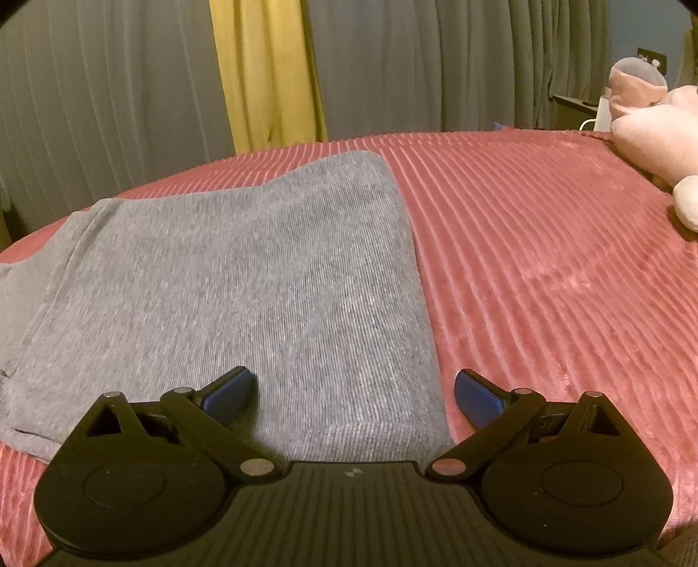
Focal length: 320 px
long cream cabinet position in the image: not found
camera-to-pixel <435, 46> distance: 86.5 cm
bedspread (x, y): <545, 261>
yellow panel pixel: <266, 73>
